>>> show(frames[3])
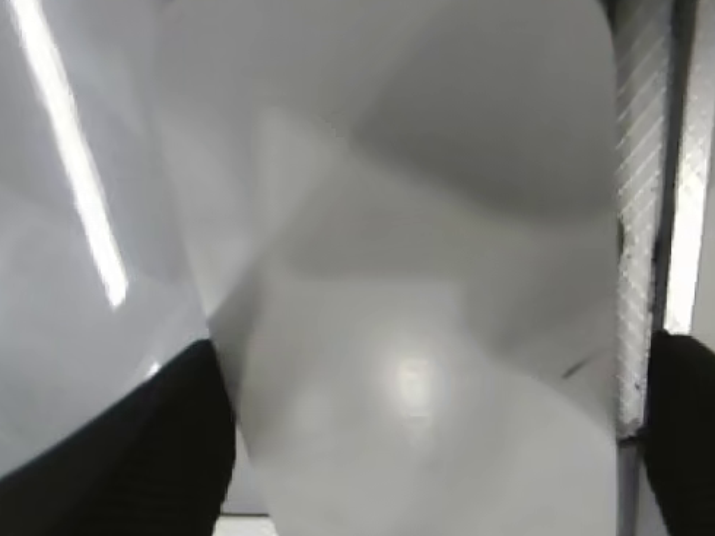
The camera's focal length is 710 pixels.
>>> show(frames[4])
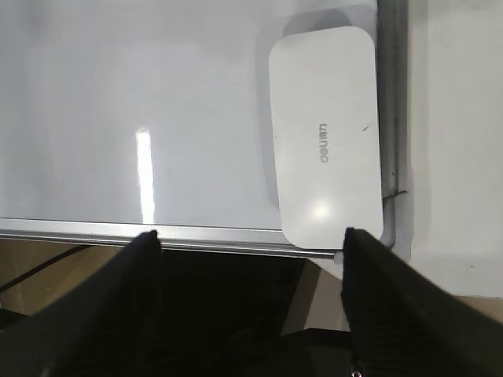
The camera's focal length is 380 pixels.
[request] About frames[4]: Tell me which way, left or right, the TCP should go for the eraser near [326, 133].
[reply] right
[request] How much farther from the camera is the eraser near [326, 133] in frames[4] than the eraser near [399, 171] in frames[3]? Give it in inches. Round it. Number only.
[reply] 5
